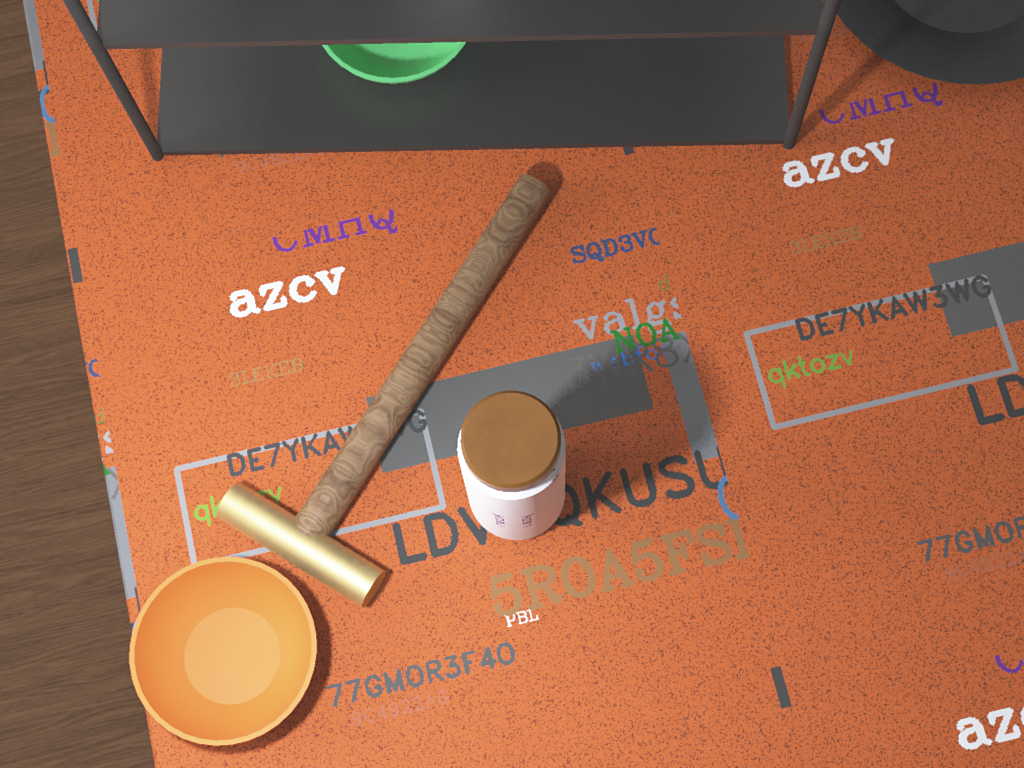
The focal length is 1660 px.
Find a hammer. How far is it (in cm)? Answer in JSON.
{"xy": [383, 417], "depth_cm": 105.8}
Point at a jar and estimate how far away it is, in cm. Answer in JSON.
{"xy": [513, 464], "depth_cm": 92.5}
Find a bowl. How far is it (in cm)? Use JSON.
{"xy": [223, 651], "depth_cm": 104.0}
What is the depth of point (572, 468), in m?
1.071
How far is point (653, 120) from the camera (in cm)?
113.2
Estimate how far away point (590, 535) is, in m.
1.058
